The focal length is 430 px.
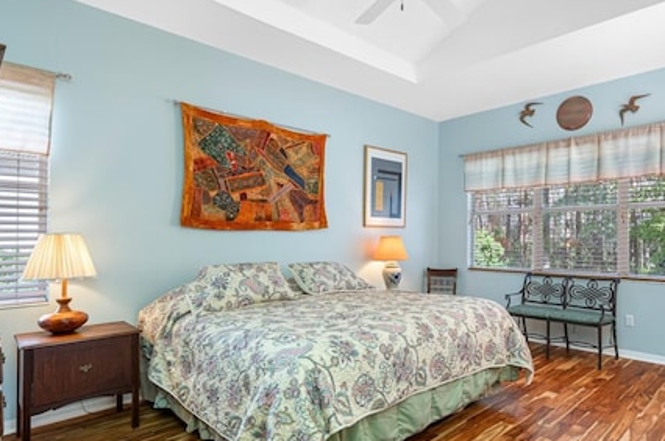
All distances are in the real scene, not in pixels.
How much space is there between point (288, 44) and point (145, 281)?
2.10m

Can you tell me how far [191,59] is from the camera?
139 inches

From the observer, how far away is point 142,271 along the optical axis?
3.23m

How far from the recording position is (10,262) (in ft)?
9.14

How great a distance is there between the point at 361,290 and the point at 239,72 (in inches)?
83.5

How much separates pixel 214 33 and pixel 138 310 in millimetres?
2110

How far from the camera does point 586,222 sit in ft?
13.4

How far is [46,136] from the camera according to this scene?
9.45 ft

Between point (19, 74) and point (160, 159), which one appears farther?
point (160, 159)

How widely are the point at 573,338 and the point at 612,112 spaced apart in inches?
88.8

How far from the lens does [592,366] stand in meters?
3.45

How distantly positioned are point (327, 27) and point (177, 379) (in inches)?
112

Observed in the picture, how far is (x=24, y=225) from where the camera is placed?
9.34ft

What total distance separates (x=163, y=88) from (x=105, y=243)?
1208mm

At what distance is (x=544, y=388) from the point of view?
3.00m

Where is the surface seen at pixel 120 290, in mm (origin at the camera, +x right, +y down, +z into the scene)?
(-1424, 492, 3115)

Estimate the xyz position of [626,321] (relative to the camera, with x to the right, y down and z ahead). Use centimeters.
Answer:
(277, 95, 370)

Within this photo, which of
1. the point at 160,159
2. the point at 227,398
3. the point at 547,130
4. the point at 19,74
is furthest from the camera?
the point at 547,130

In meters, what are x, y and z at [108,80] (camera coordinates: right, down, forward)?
(-1.48, -0.94, 3.16)

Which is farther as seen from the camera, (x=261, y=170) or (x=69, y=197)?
(x=261, y=170)

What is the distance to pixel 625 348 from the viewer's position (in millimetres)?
3702

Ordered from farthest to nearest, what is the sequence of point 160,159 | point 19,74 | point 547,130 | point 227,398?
point 547,130 > point 160,159 > point 19,74 > point 227,398

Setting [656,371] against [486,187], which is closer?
[656,371]
